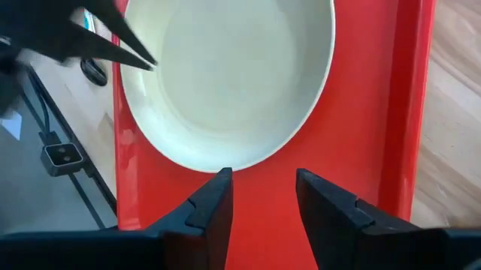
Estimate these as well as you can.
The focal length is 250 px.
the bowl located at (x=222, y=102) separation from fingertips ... 18.0 cm
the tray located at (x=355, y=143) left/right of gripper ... right
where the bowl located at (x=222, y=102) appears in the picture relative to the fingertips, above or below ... above
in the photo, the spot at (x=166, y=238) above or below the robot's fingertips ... below
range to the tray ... 22.0 cm
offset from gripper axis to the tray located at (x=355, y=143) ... right: 8.8 cm / down: 2.9 cm
